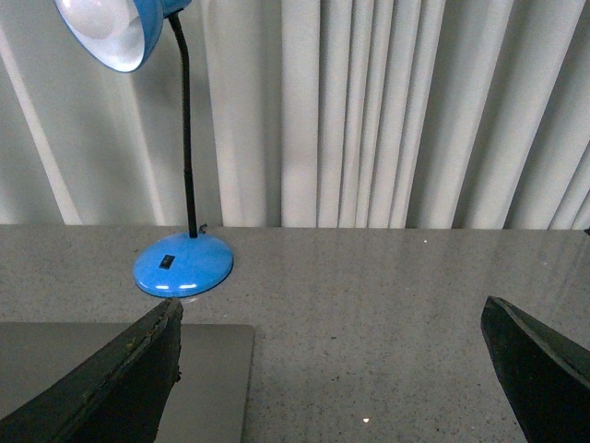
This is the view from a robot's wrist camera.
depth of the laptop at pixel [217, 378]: 363 millimeters
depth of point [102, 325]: 421 millimeters
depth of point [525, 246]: 586 millimeters
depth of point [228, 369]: 373 millimeters
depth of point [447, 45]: 500 millimeters
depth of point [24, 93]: 508 millimeters
